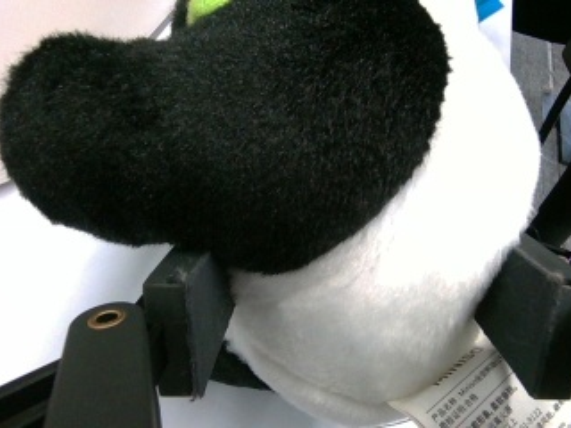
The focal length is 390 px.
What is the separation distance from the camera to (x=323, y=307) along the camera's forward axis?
0.078m

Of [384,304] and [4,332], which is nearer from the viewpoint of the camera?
[384,304]

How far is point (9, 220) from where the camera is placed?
22.3 centimetres

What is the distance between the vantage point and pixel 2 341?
0.193 meters

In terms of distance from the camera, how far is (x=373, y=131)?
0.209ft

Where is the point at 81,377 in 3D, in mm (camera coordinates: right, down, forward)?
(-27, 22, 54)

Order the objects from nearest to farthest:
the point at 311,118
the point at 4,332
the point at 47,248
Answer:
1. the point at 311,118
2. the point at 4,332
3. the point at 47,248

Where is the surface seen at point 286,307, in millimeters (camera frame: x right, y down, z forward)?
(0, 20, 82)

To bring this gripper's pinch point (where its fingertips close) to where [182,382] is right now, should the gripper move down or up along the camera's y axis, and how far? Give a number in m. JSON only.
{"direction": "down", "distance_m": 0.023}

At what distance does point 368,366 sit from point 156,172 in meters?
0.059

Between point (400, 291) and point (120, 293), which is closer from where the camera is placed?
point (400, 291)

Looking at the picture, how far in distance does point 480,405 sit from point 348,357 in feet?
0.097

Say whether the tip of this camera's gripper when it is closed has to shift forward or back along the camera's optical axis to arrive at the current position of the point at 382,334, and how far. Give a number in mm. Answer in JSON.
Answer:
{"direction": "back", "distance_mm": 34}

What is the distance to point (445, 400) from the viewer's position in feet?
0.269

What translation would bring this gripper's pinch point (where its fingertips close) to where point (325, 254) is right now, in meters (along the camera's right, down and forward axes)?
(-0.011, 0.000, -0.039)

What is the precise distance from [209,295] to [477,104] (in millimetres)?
63

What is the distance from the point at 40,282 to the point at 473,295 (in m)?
0.210

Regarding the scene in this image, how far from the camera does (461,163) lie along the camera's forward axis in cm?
7.0

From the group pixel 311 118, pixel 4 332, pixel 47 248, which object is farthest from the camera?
pixel 47 248

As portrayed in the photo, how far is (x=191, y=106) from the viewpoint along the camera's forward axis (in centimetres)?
6.5

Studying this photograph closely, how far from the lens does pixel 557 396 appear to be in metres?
0.066

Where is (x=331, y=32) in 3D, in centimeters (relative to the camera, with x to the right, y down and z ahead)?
(0.8, -3.0, 6.4)

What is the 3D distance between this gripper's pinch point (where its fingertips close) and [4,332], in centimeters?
18.0

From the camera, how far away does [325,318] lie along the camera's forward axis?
79mm

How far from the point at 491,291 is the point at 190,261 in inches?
2.53

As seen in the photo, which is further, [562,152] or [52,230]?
[562,152]

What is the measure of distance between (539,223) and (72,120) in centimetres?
59.0
